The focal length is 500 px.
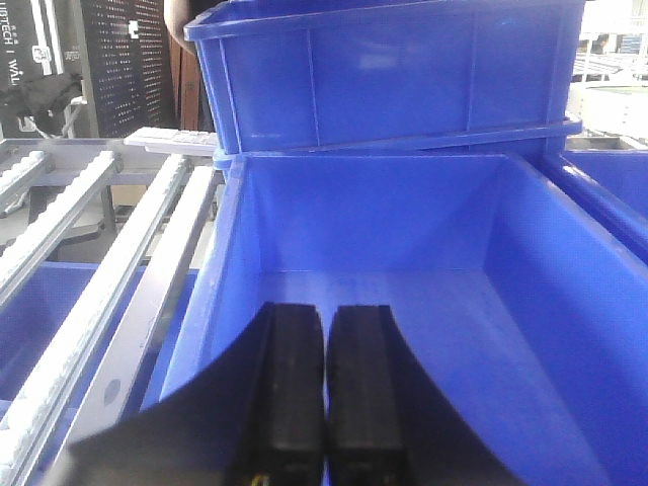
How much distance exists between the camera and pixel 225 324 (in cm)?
38.2

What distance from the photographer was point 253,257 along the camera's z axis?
589mm

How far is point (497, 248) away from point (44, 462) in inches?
21.35

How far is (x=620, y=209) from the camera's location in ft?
1.59

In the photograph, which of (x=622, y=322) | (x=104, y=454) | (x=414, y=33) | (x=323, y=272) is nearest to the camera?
(x=104, y=454)

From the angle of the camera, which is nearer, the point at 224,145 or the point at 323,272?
the point at 224,145

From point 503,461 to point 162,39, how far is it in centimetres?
245.2

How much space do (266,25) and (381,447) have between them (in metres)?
0.53

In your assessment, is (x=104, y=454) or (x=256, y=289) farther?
(x=256, y=289)

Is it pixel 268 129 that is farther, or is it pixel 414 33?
pixel 268 129

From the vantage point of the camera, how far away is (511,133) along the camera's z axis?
0.62 m

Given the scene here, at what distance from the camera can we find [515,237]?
0.59 metres

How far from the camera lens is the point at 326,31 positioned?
55.8 centimetres

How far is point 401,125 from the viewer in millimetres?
619

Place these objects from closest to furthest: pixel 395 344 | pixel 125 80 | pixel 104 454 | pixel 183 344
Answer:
pixel 104 454
pixel 395 344
pixel 183 344
pixel 125 80

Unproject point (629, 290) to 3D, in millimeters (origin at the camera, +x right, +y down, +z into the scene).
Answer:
(247, 55, 393)

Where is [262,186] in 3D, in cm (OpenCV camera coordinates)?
(-6.0, -4.1, 61.7)

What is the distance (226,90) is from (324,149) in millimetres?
136

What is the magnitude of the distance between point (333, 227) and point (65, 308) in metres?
0.65

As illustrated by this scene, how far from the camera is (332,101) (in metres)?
0.60

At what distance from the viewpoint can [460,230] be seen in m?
0.65

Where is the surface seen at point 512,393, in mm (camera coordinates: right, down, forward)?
(200, 172, 500)

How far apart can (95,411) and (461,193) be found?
46.7 cm
